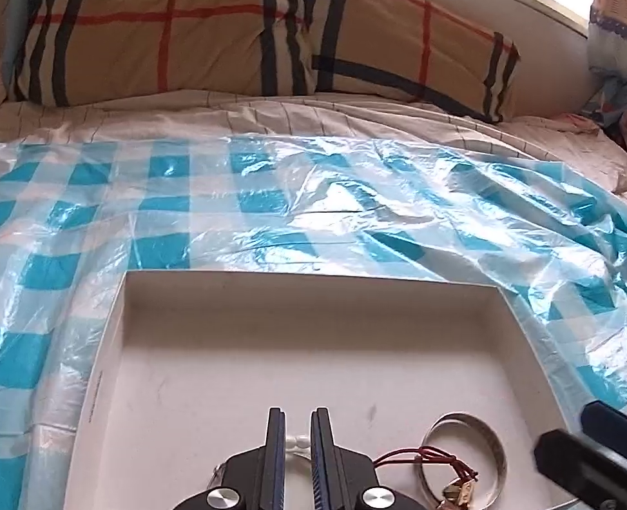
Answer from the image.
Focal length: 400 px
Query: Depth of the white beads @ x=295, y=443 from the viewer?
Result: 20.3 centimetres
Query: Depth of the spot at x=66, y=74 from the viewer?
Result: 62.9 centimetres
Query: Depth of the spot at x=143, y=213 from the viewer?
Result: 39.9 centimetres
Query: Depth of the spot at x=539, y=425 from the viewer?
Result: 22.8 centimetres
Query: Depth of the spot at x=388, y=360 from the viewer?
Result: 27.1 centimetres
Query: Depth of the spot at x=85, y=15 from the viewer?
Result: 59.2 centimetres
Query: Can you see whether the spot at x=569, y=78 or the spot at x=46, y=95 is farther from the camera?
Result: the spot at x=569, y=78
